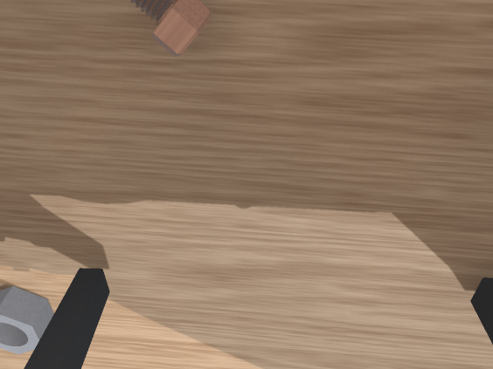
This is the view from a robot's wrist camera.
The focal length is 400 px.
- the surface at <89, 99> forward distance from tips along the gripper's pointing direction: 0.3in.
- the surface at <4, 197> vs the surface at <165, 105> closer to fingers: The surface at <165, 105>.
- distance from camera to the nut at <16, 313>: 4.8in.
